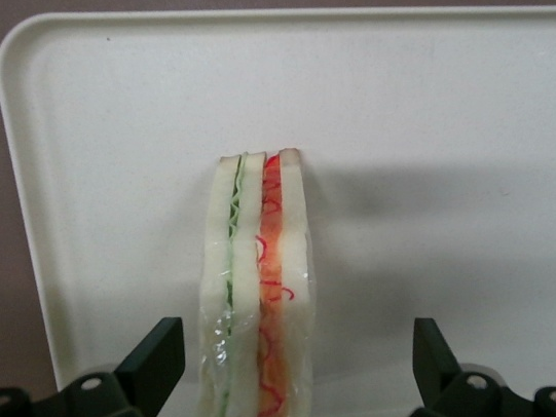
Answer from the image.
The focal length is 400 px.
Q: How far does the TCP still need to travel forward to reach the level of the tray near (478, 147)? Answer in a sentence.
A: The fingertips would come level with the tray near (478, 147) after a forward move of 9.0 cm.
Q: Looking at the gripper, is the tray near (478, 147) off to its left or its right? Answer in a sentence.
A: Compared with the jaws, the tray near (478, 147) is off to the right.
